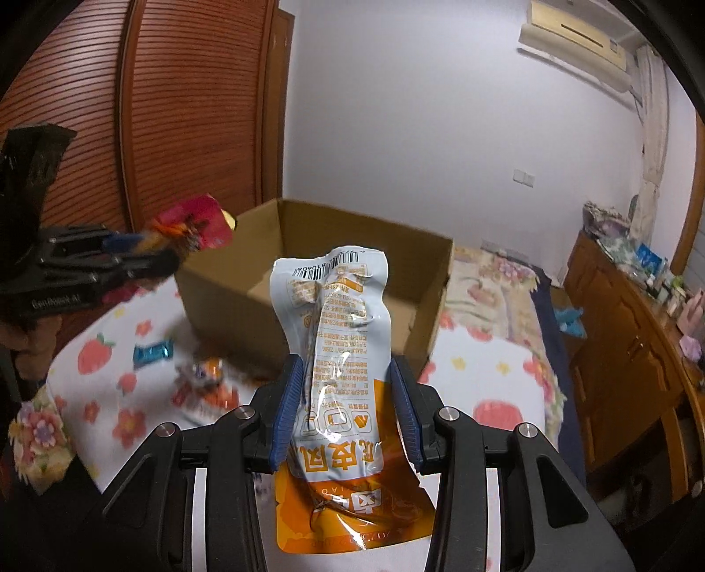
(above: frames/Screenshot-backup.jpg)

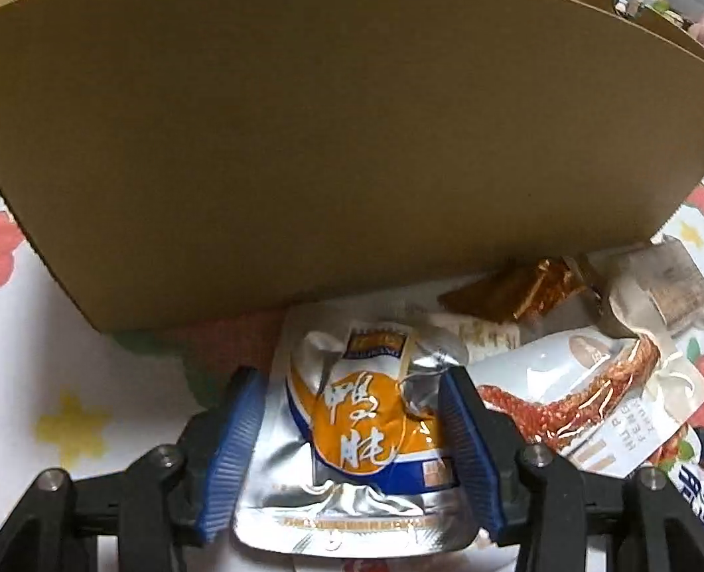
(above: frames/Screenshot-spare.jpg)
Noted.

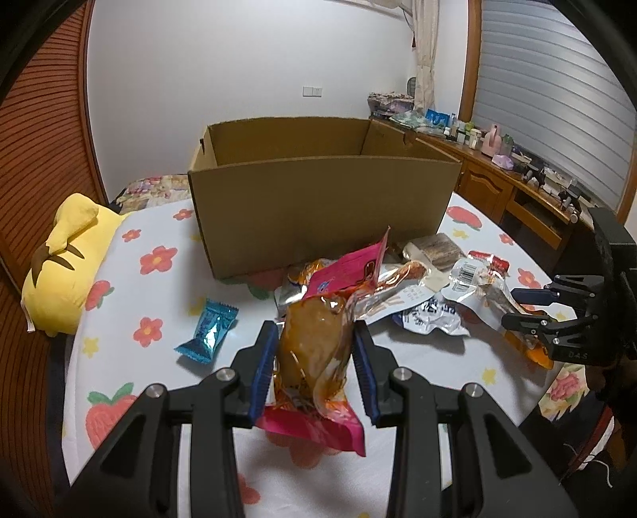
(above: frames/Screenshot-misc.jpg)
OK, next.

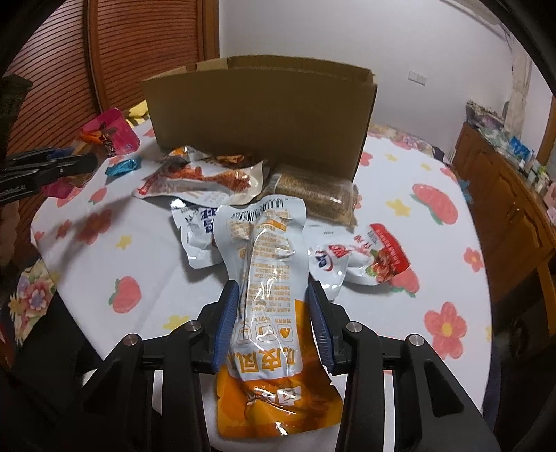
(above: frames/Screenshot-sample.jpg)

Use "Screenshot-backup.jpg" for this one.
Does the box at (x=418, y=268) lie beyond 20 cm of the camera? Yes.
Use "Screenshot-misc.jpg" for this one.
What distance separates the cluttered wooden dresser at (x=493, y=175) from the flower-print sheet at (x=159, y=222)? Around 152.6 cm.
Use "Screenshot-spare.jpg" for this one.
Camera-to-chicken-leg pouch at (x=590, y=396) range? Depth: 12.5 cm.
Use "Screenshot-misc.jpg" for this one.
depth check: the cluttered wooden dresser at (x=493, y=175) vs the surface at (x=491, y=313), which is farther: The cluttered wooden dresser at (x=493, y=175) is deeper.
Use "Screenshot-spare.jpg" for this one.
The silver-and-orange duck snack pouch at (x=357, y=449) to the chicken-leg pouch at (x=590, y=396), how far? That's roughly 8.8 cm.
